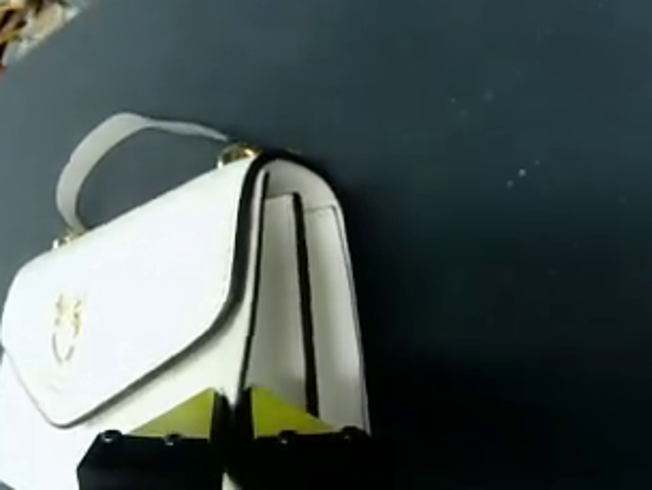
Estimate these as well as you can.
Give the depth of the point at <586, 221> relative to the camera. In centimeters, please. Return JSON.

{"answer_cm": 14.8}

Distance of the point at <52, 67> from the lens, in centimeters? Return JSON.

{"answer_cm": 37.6}

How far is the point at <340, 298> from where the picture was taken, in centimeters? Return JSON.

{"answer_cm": 15.7}

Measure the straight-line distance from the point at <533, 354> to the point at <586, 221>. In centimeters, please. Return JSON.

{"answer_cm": 5.1}

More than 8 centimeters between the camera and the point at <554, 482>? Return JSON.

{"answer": true}

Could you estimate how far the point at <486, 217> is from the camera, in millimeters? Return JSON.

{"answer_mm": 167}

